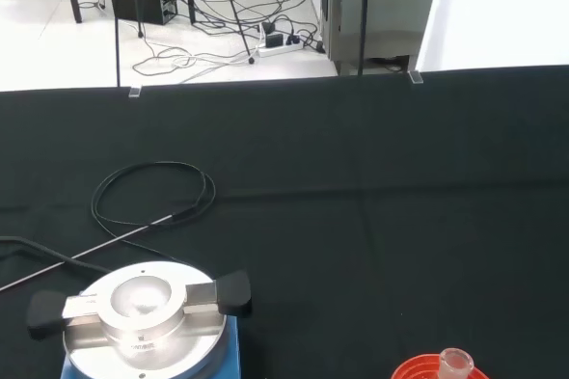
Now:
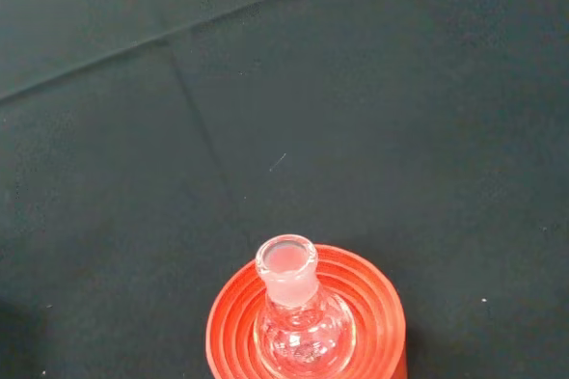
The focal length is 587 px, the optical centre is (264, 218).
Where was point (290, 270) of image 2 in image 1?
[457, 367]
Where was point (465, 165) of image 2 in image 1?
[547, 341]
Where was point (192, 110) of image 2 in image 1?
[372, 245]
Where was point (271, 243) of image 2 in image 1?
[450, 350]
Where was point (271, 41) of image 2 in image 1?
[431, 216]
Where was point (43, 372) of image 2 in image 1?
[265, 378]
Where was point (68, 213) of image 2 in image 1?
[286, 287]
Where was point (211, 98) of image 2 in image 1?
[386, 242]
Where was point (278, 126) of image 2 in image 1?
[429, 275]
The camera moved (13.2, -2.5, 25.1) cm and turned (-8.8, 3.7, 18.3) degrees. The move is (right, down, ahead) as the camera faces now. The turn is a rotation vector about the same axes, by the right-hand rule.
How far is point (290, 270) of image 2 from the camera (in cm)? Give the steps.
Match in image 1: (457, 367)
Lens distortion: small
Corrected for the turn = (457, 367) rotated by (8.8, -3.7, -18.3) degrees = (435, 214)
Disparity in x = 435 − 290 = 145 px
Pixels from centre = 435 − 264 = 171 px
Depth = (focal length × move right − pixels from centre × move ahead) ÷ disparity = (587 × 13.2 − 171 × 25.1) ÷ 145 = (7748.4 − 4292.1) ÷ 145 = 3456.3 ÷ 145 = 23.8 cm
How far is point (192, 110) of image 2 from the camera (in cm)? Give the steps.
Match in image 1: (372, 245)
Lens distortion: small
Corrected for the turn = (372, 245) rotated by (8.8, -3.7, -18.3) degrees = (323, 127)
Disparity in x = 323 − 192 = 131 px
Pixels from centre = 323 − 264 = 59 px
Depth = (focal length × move right − pixels from centre × move ahead) ÷ disparity = (587 × 13.2 − 59 × 25.1) ÷ 131 = (7748.4 − 1480.9) ÷ 131 = 6267.5 ÷ 131 = 47.8 cm
